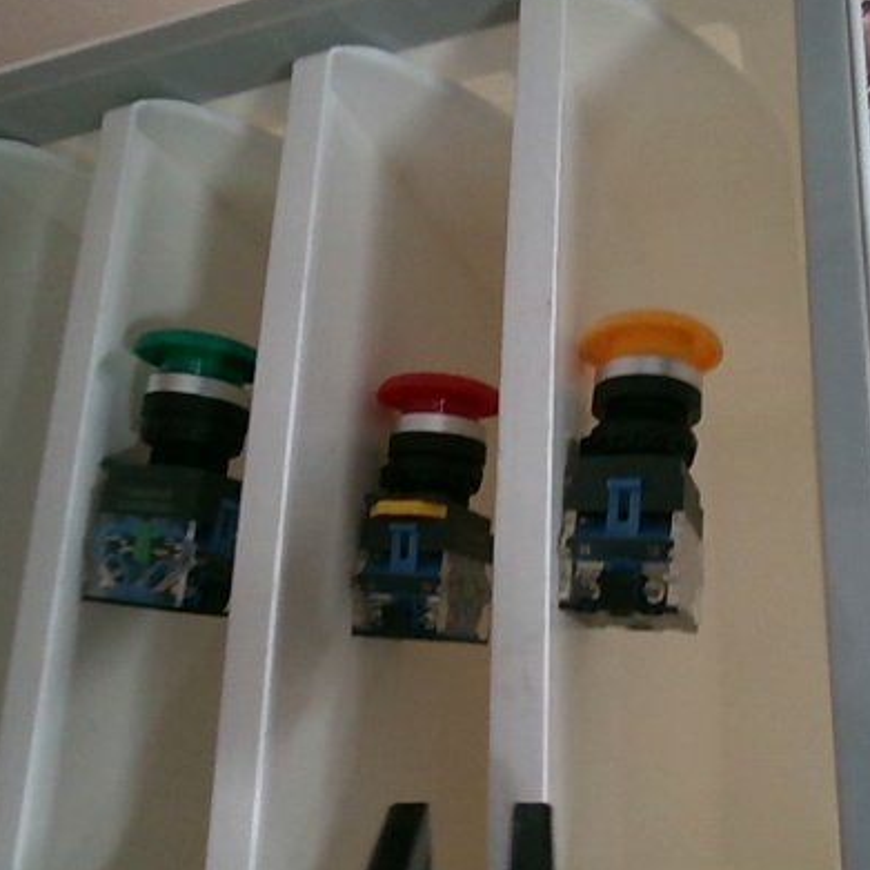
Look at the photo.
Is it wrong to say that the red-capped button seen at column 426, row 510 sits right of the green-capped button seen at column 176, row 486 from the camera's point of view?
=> no
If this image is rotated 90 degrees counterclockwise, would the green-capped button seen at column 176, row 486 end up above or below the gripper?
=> below
